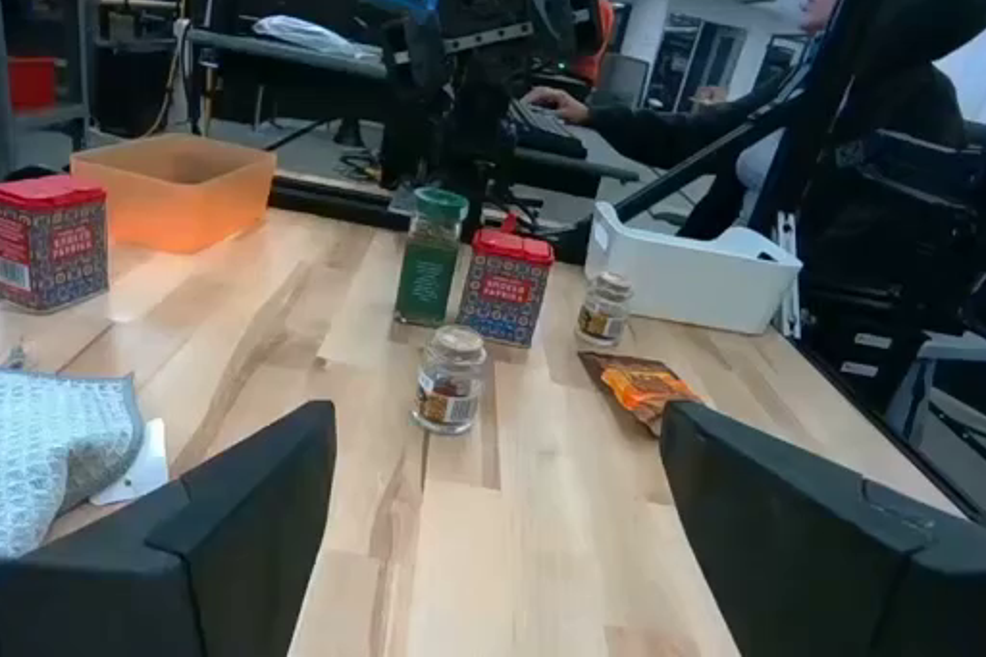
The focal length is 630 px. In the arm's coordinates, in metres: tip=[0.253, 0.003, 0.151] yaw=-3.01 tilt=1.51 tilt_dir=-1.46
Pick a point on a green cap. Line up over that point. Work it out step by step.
Green cap: pixel (441, 205)
Going straight down, the gripper lands: below the picture
Gap right in the picture ≈ -0.002 m
Gap up in the picture ≈ 0.390 m
Picture right, in the arm's axes = (cos(yaw), sin(yaw)) = (cos(-3.01), sin(-3.01)) = (-0.991, -0.131)
Picture up, in the arm's axes = (-sin(yaw), cos(yaw)) = (0.131, -0.991)
Move = gap right * picture right + gap up * picture up = -0.002 * (-0.991, -0.131) + 0.390 * (0.131, -0.991) = (0.053, -0.386) m
New position = tip + move = (0.253, 0.003) + (0.053, -0.386) = (0.306, -0.383) m
Distance to move = sqrt(0.053^2 + (-0.386)^2) = 0.390 m
Lined up before moving (within 0.02 m)? 0.390 >= 0.02, so no
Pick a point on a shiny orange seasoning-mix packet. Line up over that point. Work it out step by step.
Shiny orange seasoning-mix packet: pixel (642, 384)
Going straight down, the gripper lands: below the picture
Gap right in the picture ≈ 0.171 m
Gap up in the picture ≈ 0.322 m
Picture right, in the arm's axes = (cos(yaw), sin(yaw)) = (cos(-3.01), sin(-3.01)) = (-0.991, -0.131)
Picture up, in the arm's axes = (-sin(yaw), cos(yaw)) = (0.131, -0.991)
Move = gap right * picture right + gap up * picture up = 0.171 * (-0.991, -0.131) + 0.322 * (0.131, -0.991) = (-0.127, -0.342) m
New position = tip + move = (0.253, 0.003) + (-0.127, -0.342) = (0.126, -0.339) m
Distance to move = sqrt((-0.127)^2 + (-0.342)^2) = 0.365 m
Lined up before moving (within 0.02 m)? 0.365 >= 0.02, so no
